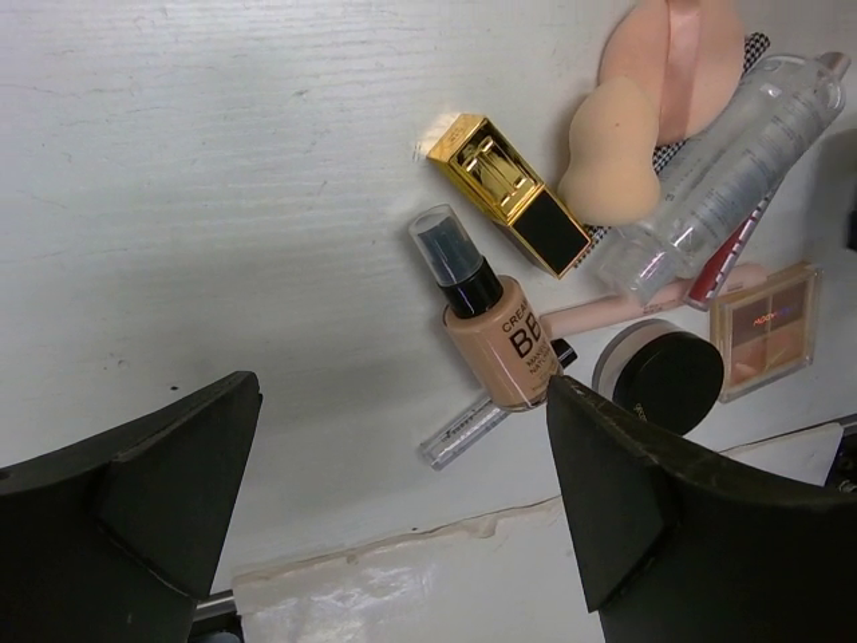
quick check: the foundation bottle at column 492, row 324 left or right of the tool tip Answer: The answer is right.
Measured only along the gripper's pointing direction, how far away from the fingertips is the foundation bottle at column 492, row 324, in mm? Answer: Still 52 millimeters.
